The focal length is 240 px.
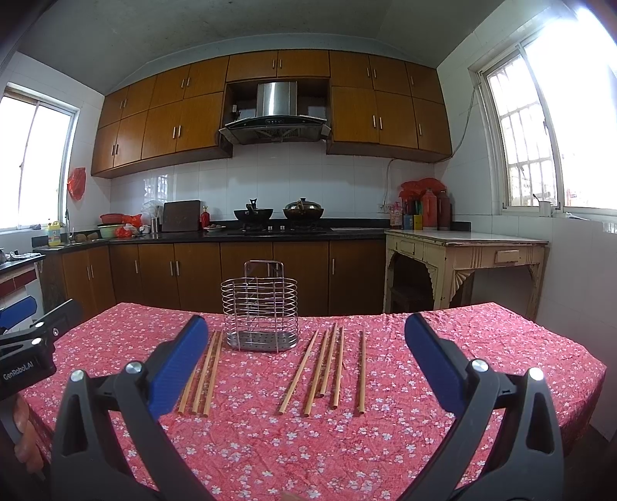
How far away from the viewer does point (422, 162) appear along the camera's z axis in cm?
200.7

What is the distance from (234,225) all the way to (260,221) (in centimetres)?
42.1

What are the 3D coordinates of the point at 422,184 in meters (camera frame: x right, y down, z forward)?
(1.011, -0.587, 1.853)

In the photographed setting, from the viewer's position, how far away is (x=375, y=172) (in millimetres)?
2013

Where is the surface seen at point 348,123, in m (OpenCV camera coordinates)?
(0.312, -0.972, 1.603)

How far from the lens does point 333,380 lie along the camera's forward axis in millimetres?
323

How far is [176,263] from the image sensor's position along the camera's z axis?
4.967 ft

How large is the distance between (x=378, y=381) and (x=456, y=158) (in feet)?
6.57

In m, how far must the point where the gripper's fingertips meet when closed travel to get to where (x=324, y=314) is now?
1.53

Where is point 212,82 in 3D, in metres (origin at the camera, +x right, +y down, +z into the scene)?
(-0.805, -1.432, 1.514)

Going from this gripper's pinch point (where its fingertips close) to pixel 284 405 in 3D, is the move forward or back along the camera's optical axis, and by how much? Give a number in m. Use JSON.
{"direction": "forward", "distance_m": 0.131}

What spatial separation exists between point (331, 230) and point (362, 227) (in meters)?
0.42

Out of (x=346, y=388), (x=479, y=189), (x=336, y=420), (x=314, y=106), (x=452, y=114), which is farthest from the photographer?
(x=314, y=106)

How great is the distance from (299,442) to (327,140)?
199.1cm

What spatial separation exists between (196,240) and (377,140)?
4.977ft

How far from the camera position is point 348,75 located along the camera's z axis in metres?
1.54

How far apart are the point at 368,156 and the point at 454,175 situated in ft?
2.64

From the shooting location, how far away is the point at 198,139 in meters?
1.58

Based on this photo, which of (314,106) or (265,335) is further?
(314,106)

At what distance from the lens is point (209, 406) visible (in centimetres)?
24.3

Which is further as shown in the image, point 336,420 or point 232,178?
point 232,178

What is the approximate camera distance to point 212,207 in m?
2.01

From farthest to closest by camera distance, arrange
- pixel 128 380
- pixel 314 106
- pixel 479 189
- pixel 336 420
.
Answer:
pixel 314 106, pixel 479 189, pixel 336 420, pixel 128 380

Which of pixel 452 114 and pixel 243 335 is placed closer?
pixel 243 335

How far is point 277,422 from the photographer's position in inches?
9.11

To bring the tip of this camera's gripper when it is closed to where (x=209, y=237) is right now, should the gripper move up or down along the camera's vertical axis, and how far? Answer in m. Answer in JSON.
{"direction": "up", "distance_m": 0.128}

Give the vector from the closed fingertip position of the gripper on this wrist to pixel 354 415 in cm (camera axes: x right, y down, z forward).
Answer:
(5.8, 17.0, 11.4)
